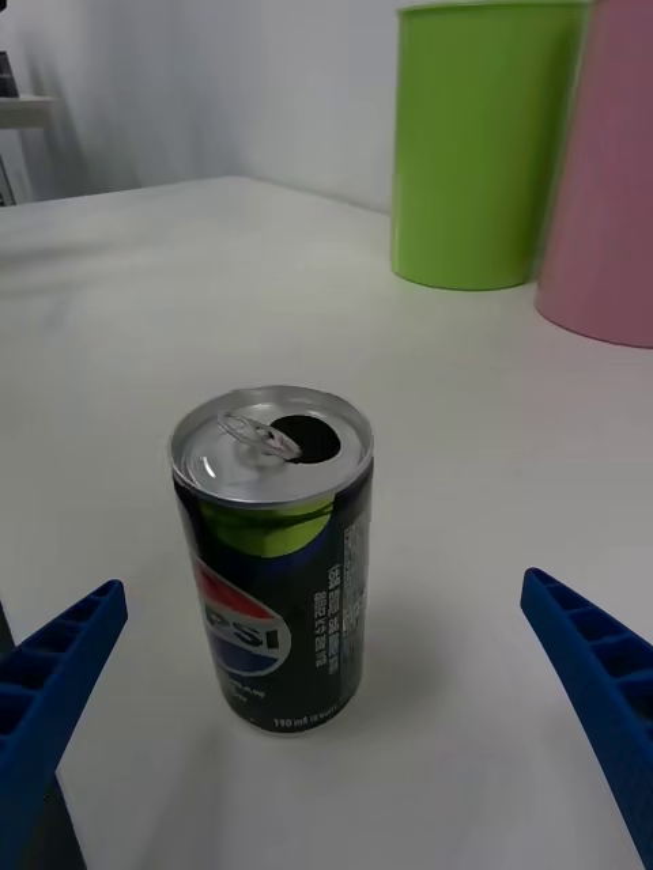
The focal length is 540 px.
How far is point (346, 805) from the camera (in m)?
0.158
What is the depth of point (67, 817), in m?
0.156
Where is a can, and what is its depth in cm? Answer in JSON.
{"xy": [274, 571], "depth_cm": 12.6}
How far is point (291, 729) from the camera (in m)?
0.171
